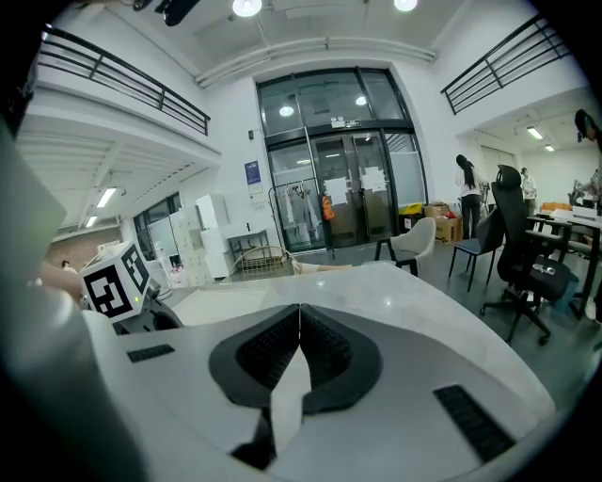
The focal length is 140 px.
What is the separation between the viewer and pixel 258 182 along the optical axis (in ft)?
8.637

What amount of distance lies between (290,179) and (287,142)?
0.809m

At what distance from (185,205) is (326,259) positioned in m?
3.508

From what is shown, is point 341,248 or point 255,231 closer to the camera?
point 255,231

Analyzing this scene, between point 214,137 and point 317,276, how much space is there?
365.8 cm

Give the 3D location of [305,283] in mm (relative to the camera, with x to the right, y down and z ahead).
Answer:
(10, 151, 450)

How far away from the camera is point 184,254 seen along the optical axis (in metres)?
2.641

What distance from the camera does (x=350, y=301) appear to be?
327 mm

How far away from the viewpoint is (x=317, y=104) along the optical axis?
98.29 inches

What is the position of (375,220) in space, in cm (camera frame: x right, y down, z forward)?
(159.2, -36.0, 287.4)

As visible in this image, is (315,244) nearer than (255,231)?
No

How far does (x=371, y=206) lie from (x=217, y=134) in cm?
371.7

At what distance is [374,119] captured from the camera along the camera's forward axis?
2.410 metres

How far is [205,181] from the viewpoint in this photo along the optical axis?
2.702 meters

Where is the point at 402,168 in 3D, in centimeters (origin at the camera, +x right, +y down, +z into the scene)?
(221.2, -153.6, 259.6)

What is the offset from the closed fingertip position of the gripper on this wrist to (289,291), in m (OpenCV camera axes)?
(-0.032, 0.111, 0.309)

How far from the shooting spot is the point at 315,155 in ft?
8.826

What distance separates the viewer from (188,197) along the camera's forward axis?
281.1 cm

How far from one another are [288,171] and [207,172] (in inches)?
71.42

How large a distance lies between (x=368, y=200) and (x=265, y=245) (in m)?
2.331

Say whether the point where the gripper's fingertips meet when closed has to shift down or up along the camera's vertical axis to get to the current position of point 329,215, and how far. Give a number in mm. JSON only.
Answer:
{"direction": "up", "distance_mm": 452}

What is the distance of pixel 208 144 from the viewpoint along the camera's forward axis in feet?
6.991

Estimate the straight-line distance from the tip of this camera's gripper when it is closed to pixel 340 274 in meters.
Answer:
0.397

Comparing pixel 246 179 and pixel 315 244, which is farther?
pixel 315 244

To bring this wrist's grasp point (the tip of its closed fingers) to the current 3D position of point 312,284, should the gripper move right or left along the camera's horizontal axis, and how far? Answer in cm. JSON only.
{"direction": "right", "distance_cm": 4.0}
